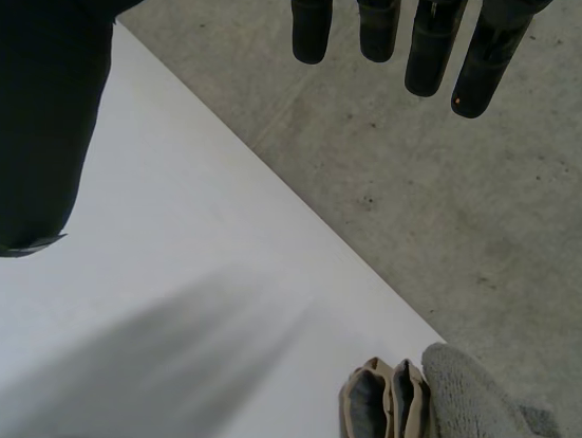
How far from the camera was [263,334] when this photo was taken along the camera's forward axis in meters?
0.356

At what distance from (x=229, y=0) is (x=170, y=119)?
26.5cm

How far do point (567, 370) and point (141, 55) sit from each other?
831mm

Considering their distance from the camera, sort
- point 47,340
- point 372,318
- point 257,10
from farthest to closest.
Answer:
point 257,10 → point 372,318 → point 47,340

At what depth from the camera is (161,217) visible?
15.10 inches

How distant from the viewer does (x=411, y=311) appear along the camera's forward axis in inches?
25.24

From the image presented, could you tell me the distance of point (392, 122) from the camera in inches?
24.65

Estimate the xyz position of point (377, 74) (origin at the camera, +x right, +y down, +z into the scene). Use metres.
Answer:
(0.131, -0.218, 0.623)

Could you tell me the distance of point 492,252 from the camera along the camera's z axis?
1.973 feet

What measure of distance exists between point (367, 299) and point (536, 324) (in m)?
0.257

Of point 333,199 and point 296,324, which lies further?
point 333,199

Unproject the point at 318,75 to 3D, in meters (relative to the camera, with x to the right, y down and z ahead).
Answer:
(0.044, -0.228, 0.657)

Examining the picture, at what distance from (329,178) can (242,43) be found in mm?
272

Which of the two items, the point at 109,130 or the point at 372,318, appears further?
the point at 372,318

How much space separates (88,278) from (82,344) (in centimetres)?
5.1

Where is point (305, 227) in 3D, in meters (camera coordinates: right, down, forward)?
(0.022, 0.013, 0.607)

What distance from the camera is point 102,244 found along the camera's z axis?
1.011ft

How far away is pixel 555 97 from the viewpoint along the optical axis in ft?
1.779

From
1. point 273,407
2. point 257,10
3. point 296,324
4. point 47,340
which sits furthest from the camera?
point 257,10

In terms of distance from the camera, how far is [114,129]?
44.6 cm

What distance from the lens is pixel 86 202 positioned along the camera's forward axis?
330mm

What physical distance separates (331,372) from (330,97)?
433 mm

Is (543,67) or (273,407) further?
(543,67)
